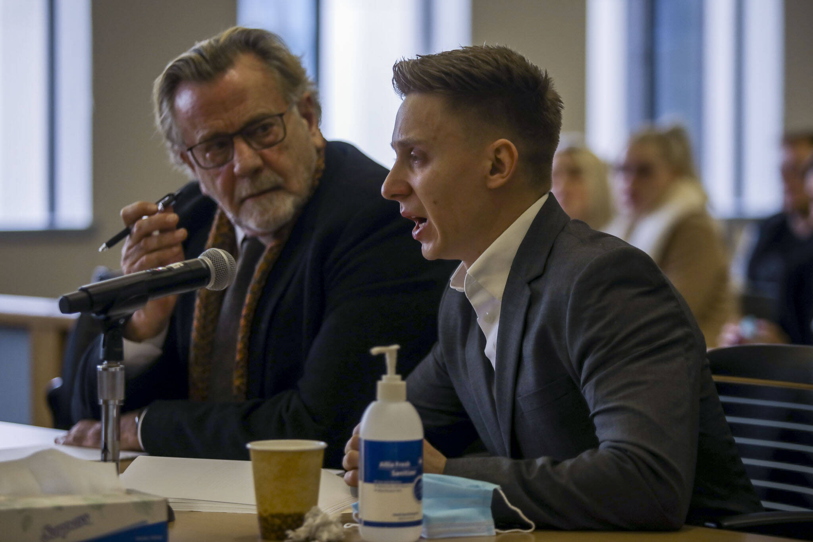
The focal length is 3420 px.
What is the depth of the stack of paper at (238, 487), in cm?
396.0
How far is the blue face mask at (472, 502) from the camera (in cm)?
375.8
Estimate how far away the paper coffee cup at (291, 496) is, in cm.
372.1
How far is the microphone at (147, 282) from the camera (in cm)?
391.2
